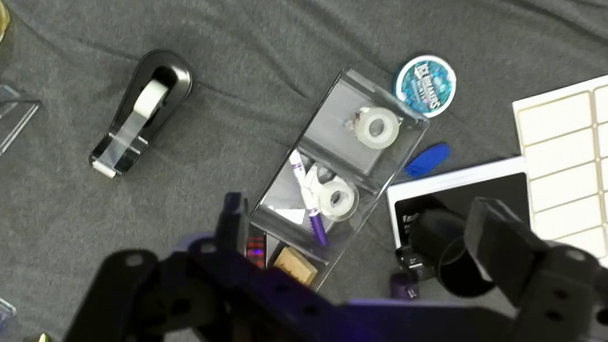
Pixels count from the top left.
From the viewpoint of this photo, pixel (56, 293) is 22.0 inches away.
From the viewpoint of this photo, pixel (559, 163) is 23.3 inches away.
From the viewpoint of this photo, pixel (176, 260) is 4.5 inches away.
From the viewpoint of this photo, pixel (281, 156) is 21.5 inches away.
From the viewpoint of this photo, pixel (221, 100) is 20.6 inches away.
From the viewpoint of this photo, pixel (52, 320) is 22.3 inches away.
The estimated depth of pixel (515, 165) from the camera is 22.5 inches.
